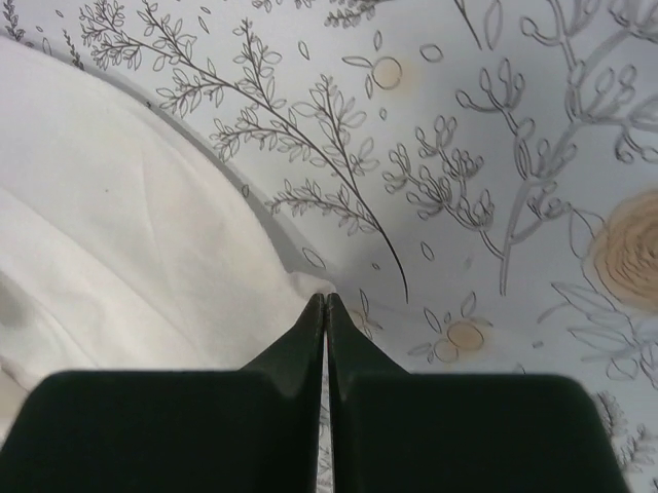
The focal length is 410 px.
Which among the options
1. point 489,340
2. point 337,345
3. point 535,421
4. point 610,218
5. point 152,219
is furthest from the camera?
point 152,219

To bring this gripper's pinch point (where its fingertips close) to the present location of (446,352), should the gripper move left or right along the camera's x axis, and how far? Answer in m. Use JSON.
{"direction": "right", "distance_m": 0.046}

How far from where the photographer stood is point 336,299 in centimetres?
13.8

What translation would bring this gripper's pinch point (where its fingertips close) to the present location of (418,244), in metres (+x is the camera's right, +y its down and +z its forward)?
(0.032, -0.021, -0.010)

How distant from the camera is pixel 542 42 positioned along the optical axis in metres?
0.106

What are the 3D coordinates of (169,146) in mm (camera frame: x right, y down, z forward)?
(-61, -40, 154)

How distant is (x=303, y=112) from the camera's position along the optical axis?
0.443 feet

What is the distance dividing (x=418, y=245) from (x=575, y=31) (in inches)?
2.89

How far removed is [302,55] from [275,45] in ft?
0.033

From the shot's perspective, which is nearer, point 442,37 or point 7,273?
point 442,37

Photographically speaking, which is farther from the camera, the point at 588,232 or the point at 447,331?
the point at 447,331

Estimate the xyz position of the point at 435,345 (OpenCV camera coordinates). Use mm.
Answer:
(40, 36, 152)

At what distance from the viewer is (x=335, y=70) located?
0.126 m

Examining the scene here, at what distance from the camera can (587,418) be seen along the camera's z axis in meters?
0.031

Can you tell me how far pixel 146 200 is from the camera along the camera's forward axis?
16.5 centimetres

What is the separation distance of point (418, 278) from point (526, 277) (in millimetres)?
35

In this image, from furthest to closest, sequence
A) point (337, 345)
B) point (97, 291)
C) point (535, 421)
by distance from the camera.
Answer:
point (97, 291)
point (337, 345)
point (535, 421)

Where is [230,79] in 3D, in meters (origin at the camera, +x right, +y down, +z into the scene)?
(-0.034, -0.059, 0.139)

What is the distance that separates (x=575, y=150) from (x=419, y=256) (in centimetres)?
5.6

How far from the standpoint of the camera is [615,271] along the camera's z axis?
12.1 centimetres

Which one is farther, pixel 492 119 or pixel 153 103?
pixel 153 103

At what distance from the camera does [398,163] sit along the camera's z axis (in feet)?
0.429

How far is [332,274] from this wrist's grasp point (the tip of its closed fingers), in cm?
1.2

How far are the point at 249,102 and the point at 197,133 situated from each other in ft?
0.085

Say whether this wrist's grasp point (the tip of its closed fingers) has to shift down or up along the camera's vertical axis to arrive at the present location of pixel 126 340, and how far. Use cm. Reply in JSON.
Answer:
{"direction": "down", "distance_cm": 2.6}

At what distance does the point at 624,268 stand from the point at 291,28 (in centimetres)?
12.6

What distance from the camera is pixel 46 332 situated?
225 mm
